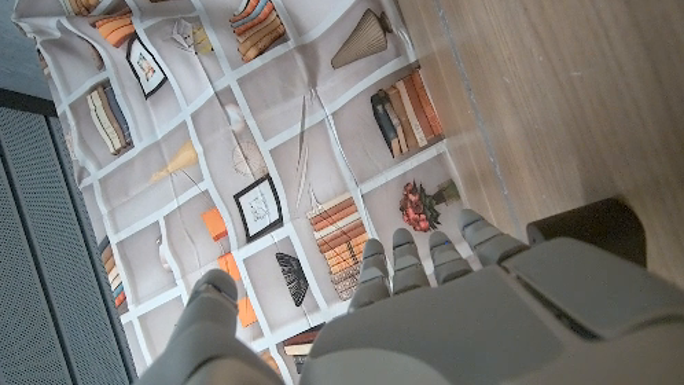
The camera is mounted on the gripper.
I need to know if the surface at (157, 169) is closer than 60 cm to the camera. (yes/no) No.
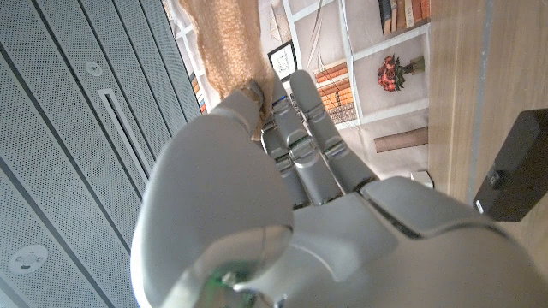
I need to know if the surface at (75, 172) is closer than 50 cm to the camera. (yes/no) No.
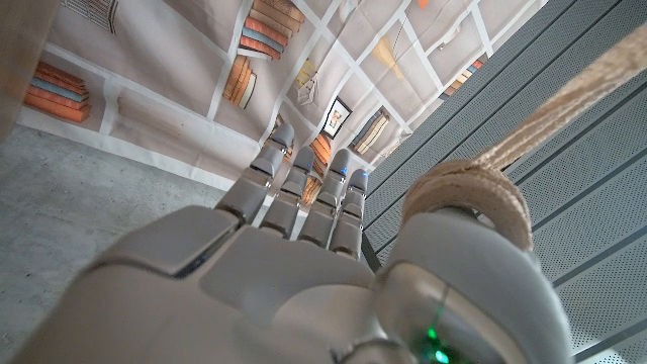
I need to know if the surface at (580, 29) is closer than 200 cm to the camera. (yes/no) Yes.
